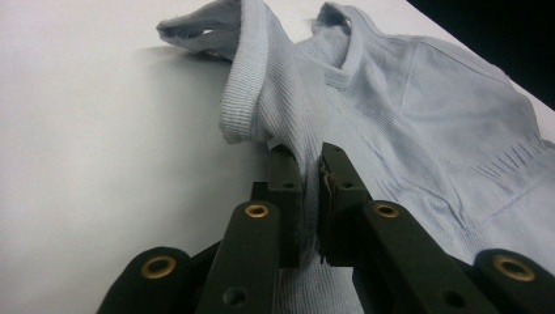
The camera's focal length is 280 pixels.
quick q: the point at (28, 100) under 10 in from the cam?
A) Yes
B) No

A)

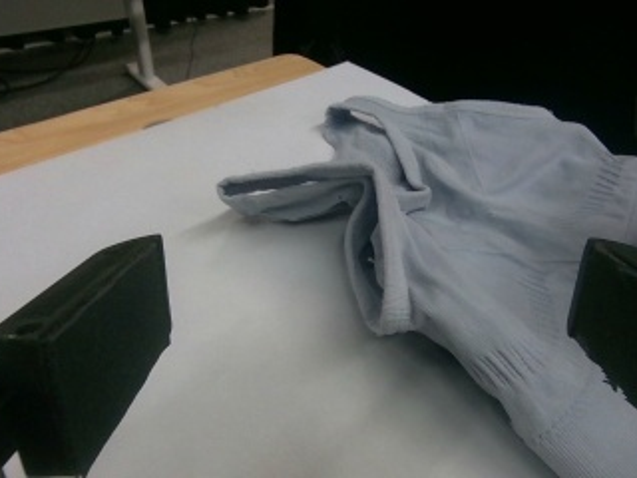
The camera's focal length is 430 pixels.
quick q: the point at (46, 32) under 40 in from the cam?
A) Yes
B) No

B)

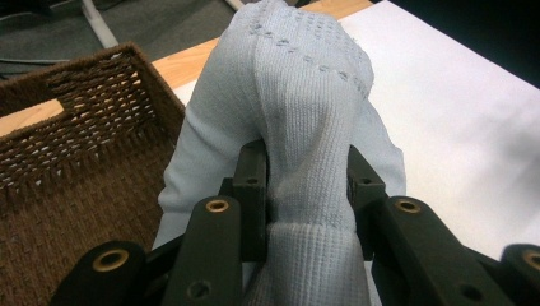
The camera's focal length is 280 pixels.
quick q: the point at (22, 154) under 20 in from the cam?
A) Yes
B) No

A)

